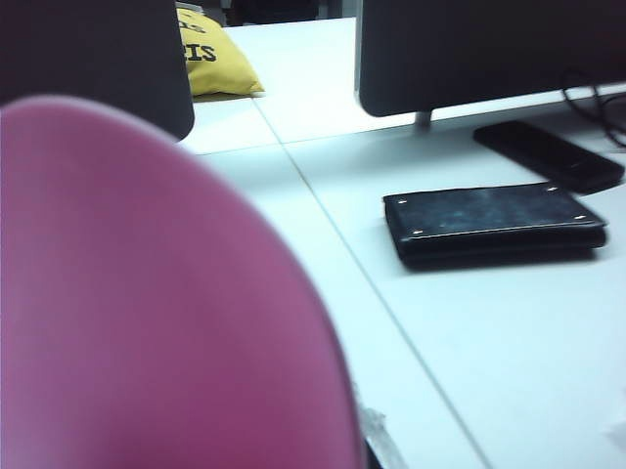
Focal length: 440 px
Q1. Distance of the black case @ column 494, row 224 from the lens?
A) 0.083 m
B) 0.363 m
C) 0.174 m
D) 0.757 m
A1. B

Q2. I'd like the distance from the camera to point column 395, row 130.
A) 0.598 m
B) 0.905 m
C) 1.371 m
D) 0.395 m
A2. A

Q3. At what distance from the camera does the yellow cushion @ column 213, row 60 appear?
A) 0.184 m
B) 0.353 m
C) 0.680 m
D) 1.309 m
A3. C

